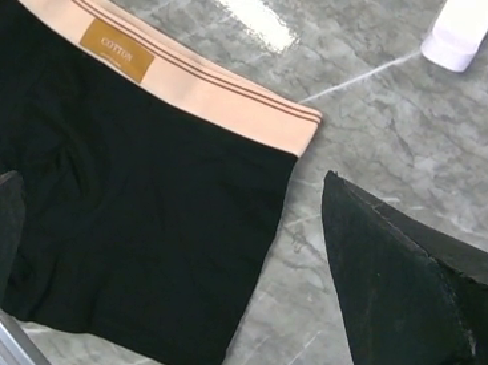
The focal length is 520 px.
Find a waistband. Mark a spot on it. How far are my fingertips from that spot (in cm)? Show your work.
Where the fingertips would meet: pixel (169, 186), depth ~ 14.9 cm
Waistband: pixel (91, 21), depth ~ 38.2 cm
Forward = object depth - fingertip depth = 38.2 - 14.9 = 23.3 cm
Right of the fingertips ~ -6.6 cm
Down from the fingertips ~ -9.2 cm
Straight-line distance = sqrt(forward**2 + right**2 + down**2) = sqrt(23.3**2 + (-6.6)**2 + (-9.2)**2) = 25.9 cm
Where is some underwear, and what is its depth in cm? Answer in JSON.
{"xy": [153, 157], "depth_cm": 37.1}
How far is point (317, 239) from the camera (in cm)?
35.0
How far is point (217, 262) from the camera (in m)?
0.359
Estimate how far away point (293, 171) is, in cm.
35.5
